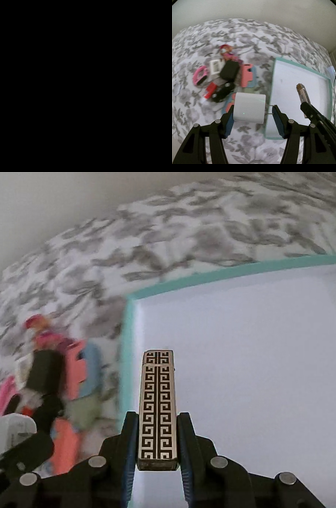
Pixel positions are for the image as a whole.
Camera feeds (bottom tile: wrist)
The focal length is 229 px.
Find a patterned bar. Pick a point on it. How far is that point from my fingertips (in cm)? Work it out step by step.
Where the fingertips would meet: at (156, 421), depth: about 12.9 cm
Patterned bar: at (157, 409), depth: about 11.2 cm
Ahead = object depth - fingertip depth = 11.2 - 12.9 = -1.7 cm
Right of the fingertips: about 0.0 cm
Down from the fingertips: about -1.1 cm
Distance = sqrt(ahead^2 + right^2 + down^2) = sqrt((-1.7)^2 + 0.0^2 + (-1.1)^2) = 2.0 cm
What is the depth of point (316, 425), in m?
0.151
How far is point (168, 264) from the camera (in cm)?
27.3
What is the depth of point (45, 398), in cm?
23.7
